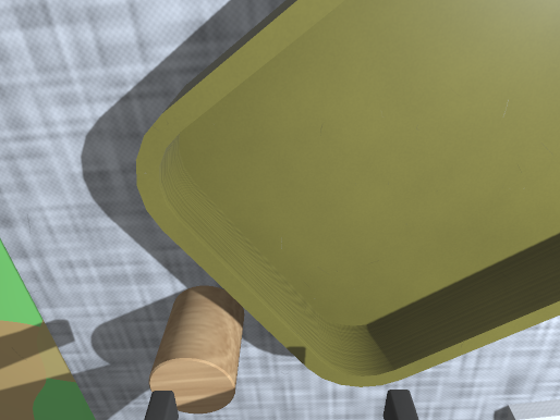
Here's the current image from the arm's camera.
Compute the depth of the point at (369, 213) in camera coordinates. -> around 15.4 centimetres
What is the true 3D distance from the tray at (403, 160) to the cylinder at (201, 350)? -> around 9.7 centimetres
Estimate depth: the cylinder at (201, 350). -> around 14.6 centimetres
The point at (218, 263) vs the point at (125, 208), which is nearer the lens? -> the point at (218, 263)
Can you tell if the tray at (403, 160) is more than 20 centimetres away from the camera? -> no
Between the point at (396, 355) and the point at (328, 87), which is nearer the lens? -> the point at (328, 87)
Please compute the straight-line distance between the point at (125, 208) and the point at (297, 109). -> around 7.5 centimetres
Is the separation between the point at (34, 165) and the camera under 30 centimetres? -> yes
